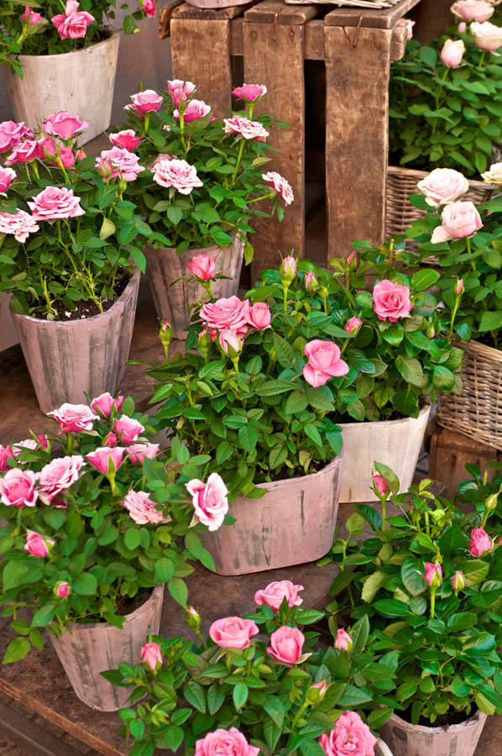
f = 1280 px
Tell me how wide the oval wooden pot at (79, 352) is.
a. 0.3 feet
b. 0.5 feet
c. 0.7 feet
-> b.
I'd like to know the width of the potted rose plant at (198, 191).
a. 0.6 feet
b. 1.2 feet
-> a.
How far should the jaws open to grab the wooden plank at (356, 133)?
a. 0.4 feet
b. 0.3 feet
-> b.
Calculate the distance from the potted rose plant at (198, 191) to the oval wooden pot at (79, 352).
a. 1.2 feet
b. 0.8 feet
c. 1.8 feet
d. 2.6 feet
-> b.
